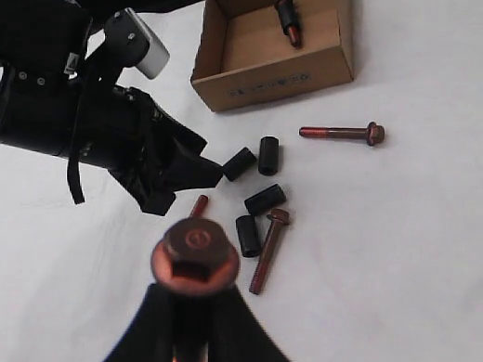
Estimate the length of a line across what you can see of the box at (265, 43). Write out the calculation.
Physical size: about 16.3 cm
Opposite edges: (200, 45), (351, 42)
Apparent size = sqrt((351 - 200)^2 + (45 - 42)^2) = 151 px
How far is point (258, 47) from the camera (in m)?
0.526
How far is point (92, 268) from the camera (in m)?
0.491
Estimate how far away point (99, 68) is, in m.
0.342
